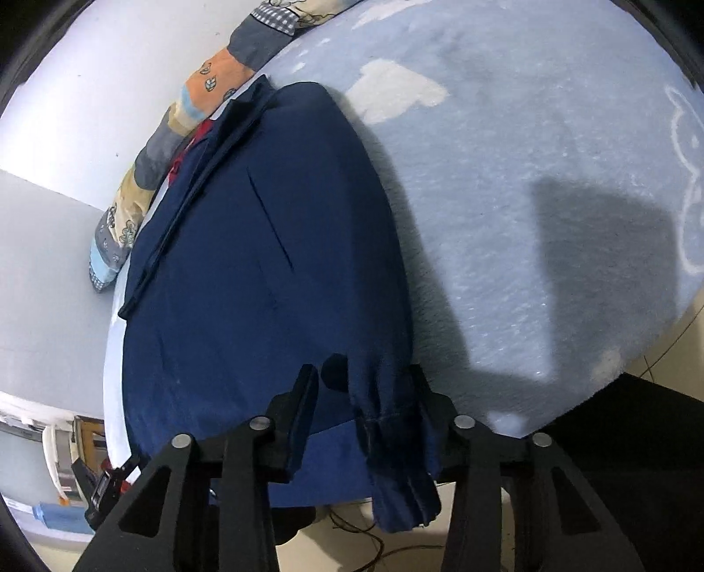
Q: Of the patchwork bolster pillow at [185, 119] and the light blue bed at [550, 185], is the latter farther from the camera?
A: No.
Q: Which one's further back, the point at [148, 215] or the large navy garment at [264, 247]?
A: The point at [148, 215] is the farther one.
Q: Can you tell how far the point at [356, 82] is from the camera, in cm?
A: About 17.8 cm from the camera.
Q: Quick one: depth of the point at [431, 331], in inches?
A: 4.4 in, roughly.
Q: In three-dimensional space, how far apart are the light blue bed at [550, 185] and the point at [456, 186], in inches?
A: Roughly 1.8 in.
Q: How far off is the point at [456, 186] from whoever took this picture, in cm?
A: The camera is 11.5 cm from the point at [456, 186].
